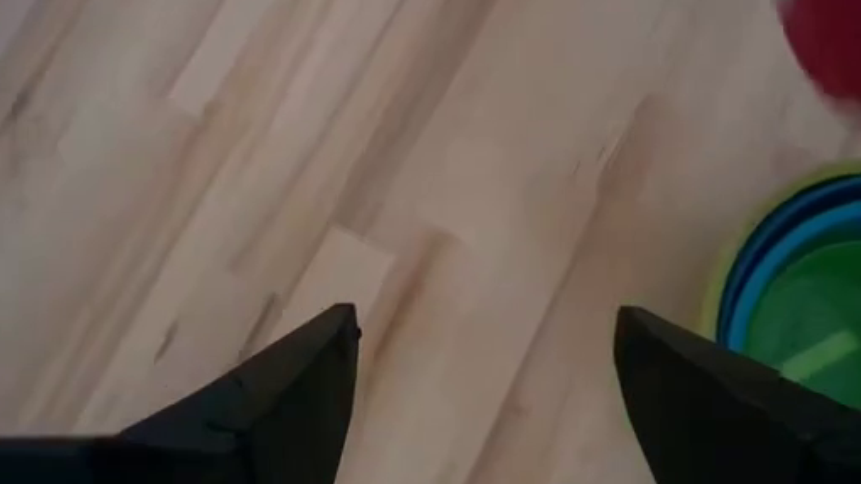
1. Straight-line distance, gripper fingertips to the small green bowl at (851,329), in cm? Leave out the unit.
25.8
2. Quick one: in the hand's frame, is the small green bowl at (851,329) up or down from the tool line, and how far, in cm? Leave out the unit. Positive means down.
8.1
